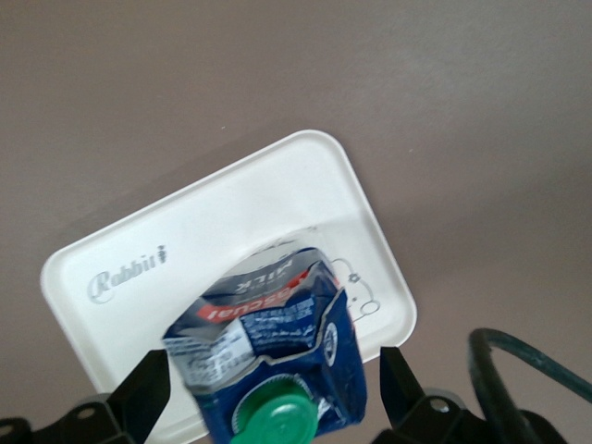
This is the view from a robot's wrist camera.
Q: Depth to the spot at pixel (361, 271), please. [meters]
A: 0.325 m
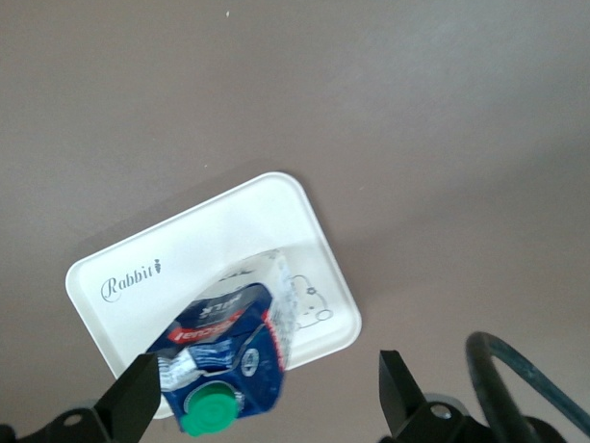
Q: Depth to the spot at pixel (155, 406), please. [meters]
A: 0.145 m
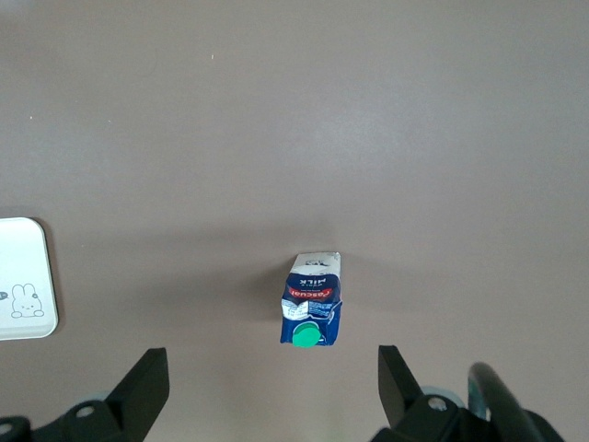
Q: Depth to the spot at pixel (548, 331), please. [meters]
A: 0.620 m
